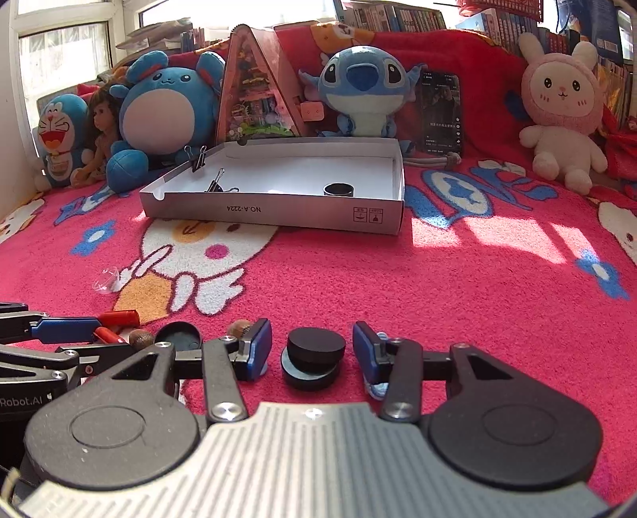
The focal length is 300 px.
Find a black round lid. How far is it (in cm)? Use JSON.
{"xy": [319, 346], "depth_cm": 14.0}
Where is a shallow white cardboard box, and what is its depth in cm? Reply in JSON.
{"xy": [279, 177], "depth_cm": 38.8}
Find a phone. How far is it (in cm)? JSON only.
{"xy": [436, 89], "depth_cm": 43.6}
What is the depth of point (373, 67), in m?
0.364
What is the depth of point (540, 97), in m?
0.333
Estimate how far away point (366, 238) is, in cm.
26.1
